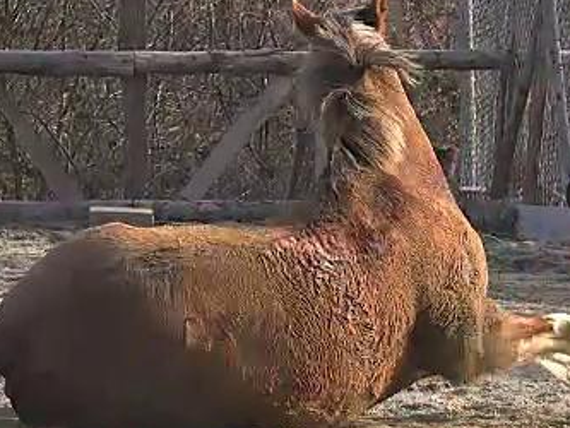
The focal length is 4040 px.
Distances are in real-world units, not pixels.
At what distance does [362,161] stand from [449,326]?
55cm

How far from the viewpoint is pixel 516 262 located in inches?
749

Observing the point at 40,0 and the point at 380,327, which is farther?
the point at 40,0

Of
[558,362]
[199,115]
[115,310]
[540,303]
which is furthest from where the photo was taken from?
[199,115]

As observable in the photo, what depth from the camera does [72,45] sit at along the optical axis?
92.1 ft

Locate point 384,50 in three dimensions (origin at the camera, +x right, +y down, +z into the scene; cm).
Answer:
(29, -48, 1195)

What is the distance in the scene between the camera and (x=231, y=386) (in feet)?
34.6

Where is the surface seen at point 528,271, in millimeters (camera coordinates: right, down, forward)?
(1120, 264, 18594)

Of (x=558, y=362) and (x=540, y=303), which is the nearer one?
(x=558, y=362)

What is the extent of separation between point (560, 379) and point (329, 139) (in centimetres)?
117

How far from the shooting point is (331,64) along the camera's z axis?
1184 centimetres

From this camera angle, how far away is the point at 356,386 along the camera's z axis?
11144 millimetres

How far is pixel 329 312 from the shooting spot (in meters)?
10.9

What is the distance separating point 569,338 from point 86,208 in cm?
1030

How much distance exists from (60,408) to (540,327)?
2277mm

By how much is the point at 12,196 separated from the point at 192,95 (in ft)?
4.60

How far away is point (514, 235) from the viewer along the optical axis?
21656 millimetres

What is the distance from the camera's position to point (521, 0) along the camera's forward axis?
2322 centimetres

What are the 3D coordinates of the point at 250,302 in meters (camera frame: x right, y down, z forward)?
(-0.09, 0.23, 10.60)

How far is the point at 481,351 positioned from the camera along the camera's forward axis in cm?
1189

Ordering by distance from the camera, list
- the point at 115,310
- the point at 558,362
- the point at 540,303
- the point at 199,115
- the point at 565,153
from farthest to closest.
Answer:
1. the point at 199,115
2. the point at 565,153
3. the point at 540,303
4. the point at 558,362
5. the point at 115,310

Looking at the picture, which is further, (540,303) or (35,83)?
(35,83)

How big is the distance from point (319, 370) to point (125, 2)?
12.7 metres
